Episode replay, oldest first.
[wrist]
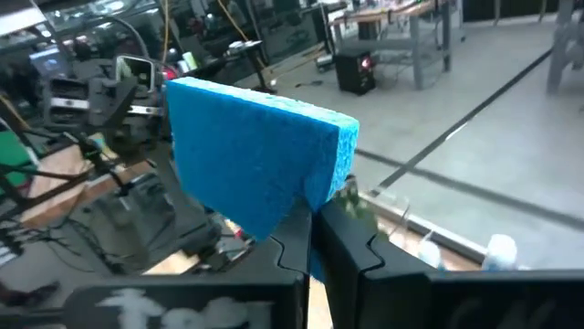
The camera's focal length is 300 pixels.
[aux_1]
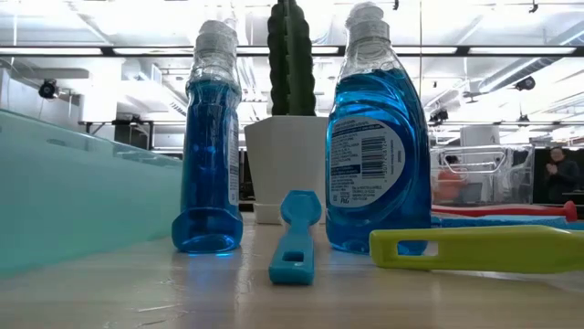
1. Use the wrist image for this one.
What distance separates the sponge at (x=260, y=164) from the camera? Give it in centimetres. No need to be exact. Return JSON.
{"result_cm": 11}
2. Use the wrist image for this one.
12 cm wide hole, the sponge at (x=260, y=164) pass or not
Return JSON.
{"result": true}
